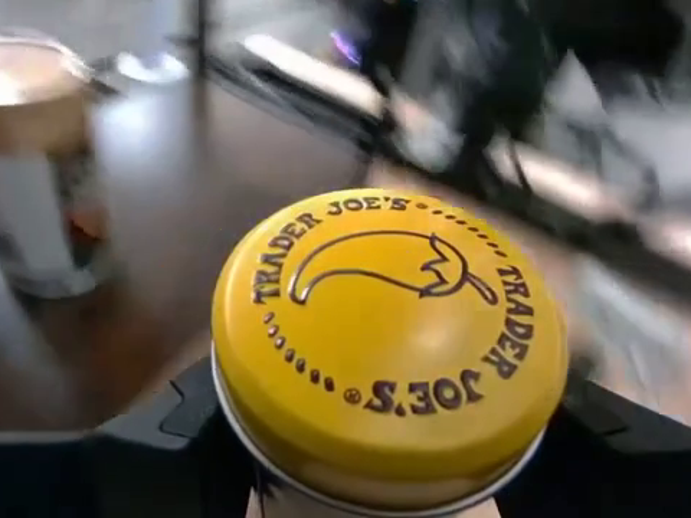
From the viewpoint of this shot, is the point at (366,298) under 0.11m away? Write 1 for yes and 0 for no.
1

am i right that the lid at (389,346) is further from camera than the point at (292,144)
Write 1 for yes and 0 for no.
0

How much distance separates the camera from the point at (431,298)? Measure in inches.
2.6in

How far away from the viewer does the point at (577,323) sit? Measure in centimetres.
46.4cm

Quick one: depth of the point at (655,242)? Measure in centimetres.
56.1cm

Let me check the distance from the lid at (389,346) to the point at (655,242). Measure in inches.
24.2in

